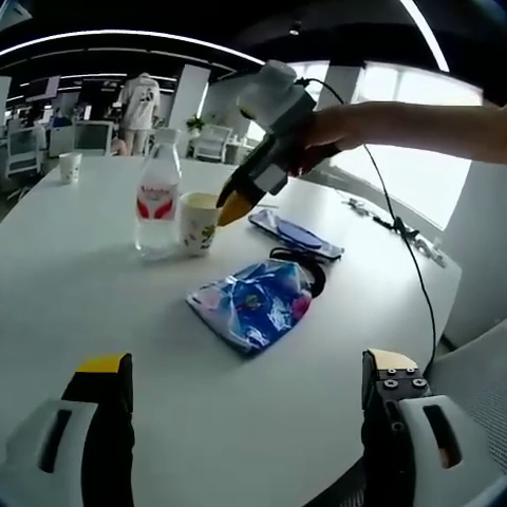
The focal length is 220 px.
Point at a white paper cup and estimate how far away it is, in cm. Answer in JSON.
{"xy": [203, 210], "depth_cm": 28.5}
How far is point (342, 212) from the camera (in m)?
0.894
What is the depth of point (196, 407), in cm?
15.1
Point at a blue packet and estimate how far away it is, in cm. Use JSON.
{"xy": [252, 306], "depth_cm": 24.3}
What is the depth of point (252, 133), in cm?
386.1
